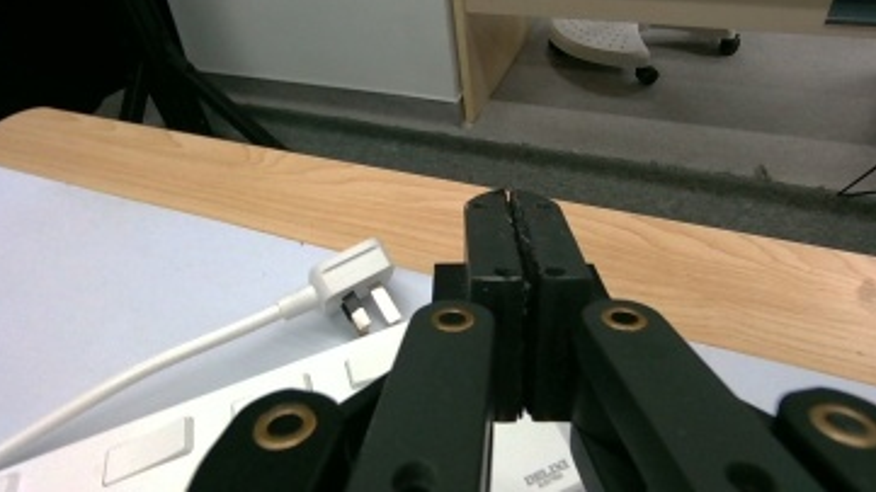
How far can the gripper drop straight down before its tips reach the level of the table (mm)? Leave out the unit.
124
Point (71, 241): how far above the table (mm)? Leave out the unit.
0
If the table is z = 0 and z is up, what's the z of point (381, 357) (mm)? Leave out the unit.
25
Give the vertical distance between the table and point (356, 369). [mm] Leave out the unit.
25
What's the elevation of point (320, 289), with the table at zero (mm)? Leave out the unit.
30
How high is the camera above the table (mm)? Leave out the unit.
200
